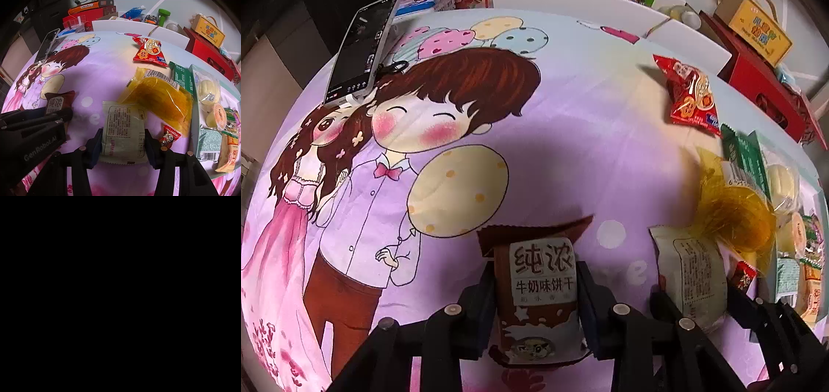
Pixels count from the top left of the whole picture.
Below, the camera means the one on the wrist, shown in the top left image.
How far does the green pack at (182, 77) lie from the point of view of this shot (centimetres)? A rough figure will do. 14 centimetres from the camera.
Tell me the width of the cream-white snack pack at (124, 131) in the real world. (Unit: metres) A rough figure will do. Roughly 0.05 metres.
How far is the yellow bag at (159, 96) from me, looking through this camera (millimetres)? The depth is 102 millimetres.
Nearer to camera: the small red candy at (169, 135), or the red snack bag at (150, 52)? Closer: the small red candy
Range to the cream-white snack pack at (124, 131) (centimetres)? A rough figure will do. 11 centimetres.
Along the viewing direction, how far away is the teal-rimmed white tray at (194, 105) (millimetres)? Depth: 124 millimetres.
